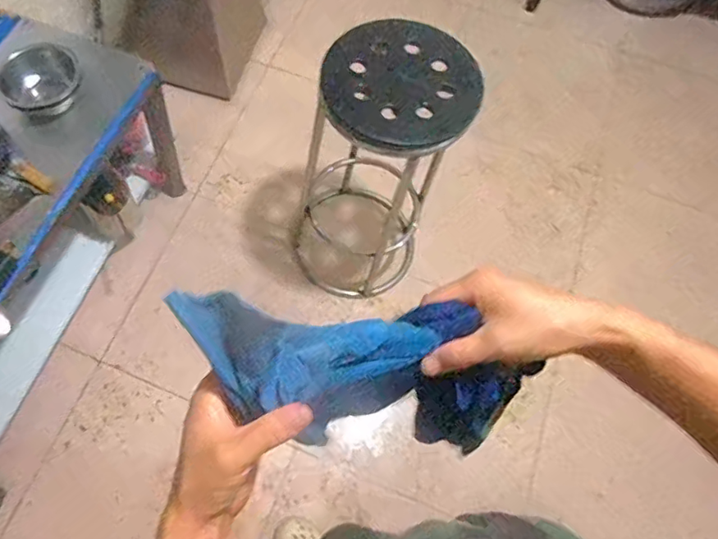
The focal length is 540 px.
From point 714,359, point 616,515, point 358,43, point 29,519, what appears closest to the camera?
point 714,359

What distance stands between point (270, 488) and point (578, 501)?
76.0 cm

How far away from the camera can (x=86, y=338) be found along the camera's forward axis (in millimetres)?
1401

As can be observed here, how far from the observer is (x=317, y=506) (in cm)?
137.3

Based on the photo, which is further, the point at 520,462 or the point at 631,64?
the point at 631,64

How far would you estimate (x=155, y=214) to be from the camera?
1500 millimetres

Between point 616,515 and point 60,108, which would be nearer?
point 60,108

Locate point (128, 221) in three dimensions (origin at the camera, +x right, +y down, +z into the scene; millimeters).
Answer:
(-646, -135, 1446)

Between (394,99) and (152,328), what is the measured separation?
0.934m

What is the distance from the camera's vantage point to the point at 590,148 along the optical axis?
1.798 m

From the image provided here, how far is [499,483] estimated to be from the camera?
146.3 centimetres

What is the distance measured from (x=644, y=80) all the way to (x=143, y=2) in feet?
5.684

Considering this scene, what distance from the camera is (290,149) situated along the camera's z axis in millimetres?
1763

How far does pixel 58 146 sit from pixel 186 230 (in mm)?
498

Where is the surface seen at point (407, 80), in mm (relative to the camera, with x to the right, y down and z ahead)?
(87, -359, 1056)

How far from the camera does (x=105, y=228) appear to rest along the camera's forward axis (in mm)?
1411

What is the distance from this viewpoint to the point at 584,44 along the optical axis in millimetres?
2089

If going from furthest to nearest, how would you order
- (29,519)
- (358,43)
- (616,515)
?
(616,515)
(29,519)
(358,43)

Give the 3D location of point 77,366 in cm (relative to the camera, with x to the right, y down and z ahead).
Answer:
(-75.6, 26.0, 137.1)

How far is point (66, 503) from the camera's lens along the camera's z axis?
1284mm

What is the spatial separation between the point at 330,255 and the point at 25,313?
0.823 meters

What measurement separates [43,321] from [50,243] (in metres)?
0.206

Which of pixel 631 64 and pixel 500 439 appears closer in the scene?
pixel 500 439
